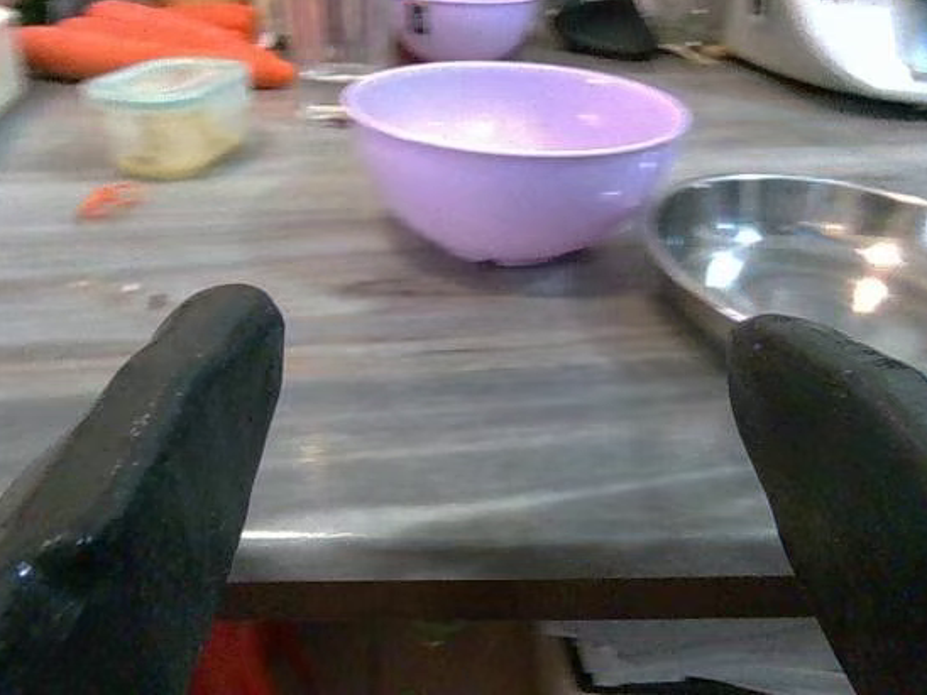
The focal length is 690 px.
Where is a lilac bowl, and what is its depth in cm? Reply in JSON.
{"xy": [513, 163], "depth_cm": 22.6}
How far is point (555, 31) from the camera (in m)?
0.70
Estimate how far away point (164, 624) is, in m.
0.06
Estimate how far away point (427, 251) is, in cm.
30.2
